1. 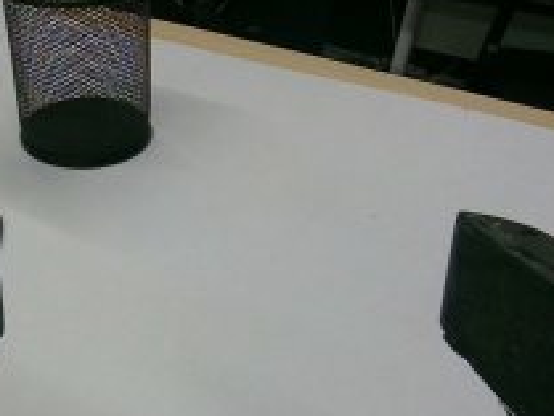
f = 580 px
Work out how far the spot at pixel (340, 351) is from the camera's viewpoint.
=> Roughly 239 mm
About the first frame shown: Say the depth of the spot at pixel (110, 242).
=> Roughly 273 mm
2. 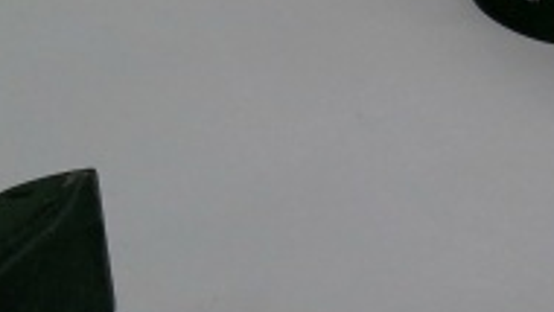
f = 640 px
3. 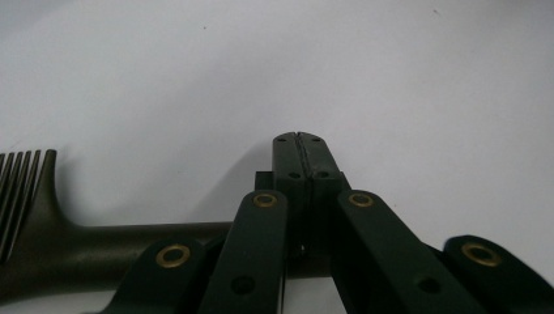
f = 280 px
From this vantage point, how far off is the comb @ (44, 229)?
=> Roughly 86 mm
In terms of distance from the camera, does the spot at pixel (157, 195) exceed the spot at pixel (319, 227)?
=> Yes
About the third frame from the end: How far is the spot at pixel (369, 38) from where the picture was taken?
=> Roughly 1923 mm
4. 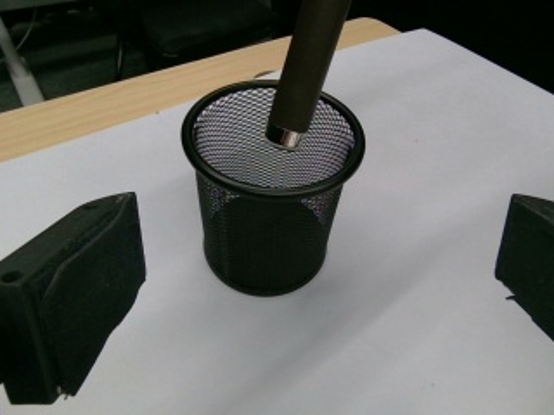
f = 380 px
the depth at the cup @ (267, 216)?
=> Roughly 179 mm
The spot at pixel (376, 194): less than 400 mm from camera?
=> Yes
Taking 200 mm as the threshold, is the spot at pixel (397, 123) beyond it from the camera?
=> Yes
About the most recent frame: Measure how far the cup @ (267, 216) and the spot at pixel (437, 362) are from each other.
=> Roughly 136 mm
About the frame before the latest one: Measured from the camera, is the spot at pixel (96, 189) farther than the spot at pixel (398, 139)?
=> No
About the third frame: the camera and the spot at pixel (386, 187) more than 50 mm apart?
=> Yes
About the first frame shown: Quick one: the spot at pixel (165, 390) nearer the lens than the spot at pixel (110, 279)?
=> Yes
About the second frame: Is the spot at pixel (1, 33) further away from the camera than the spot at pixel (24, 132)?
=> Yes
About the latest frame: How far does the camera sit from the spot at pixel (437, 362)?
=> Roughly 215 mm
